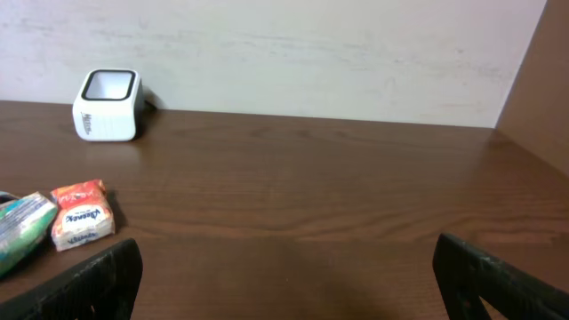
jaw tip to the teal packet at (x=28, y=212) distance	0.282 meters
the snack bag at (x=84, y=223) sideways distance from gripper	0.194 meters left
the snack bag at (x=84, y=223) forward distance from tips along the tool axis	0.154 meters
